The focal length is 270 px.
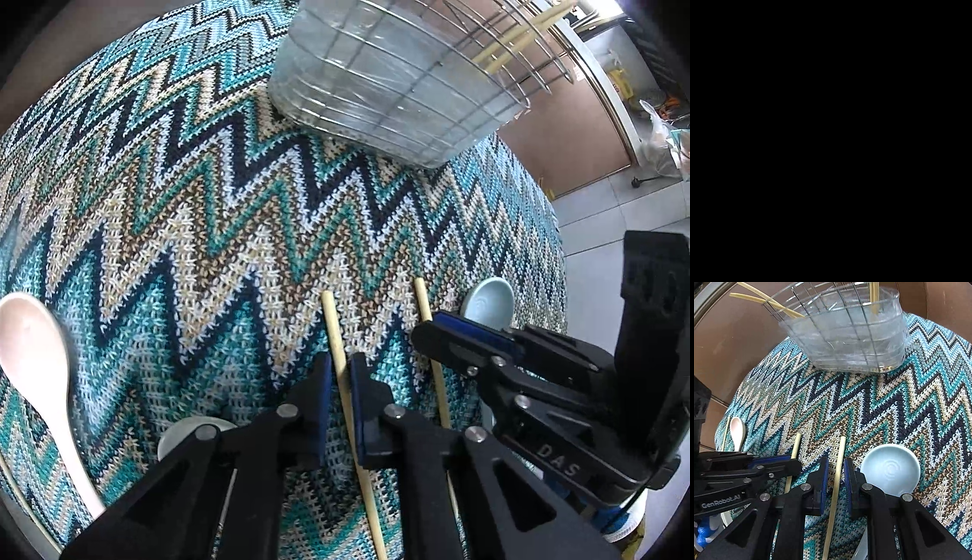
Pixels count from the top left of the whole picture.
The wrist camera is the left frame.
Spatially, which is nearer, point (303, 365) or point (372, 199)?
point (303, 365)

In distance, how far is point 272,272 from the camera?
117 mm

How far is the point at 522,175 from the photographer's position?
275 millimetres

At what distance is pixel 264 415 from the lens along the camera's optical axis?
7.6 centimetres

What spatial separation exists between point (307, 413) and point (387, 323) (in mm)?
72

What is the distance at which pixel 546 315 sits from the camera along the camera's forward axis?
224 millimetres

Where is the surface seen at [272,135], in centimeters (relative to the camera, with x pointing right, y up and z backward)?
(-4.0, 8.9, -13.0)

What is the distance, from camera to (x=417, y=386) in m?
0.139

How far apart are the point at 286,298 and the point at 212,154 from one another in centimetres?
8.6

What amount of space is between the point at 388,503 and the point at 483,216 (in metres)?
0.228

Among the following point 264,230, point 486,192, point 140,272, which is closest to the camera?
point 140,272

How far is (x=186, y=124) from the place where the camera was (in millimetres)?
108

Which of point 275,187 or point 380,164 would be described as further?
point 380,164

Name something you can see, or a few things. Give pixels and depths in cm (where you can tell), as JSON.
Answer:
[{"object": "zigzag mat", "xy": [172, 194], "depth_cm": 10.1}, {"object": "pink spoon", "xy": [34, 344]}, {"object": "white spoon", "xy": [190, 430]}]

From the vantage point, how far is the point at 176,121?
105mm

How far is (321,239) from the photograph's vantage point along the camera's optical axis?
0.428 feet

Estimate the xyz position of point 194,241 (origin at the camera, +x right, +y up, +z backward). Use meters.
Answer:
(-0.065, 0.021, -0.104)

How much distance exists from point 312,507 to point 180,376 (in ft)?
0.299
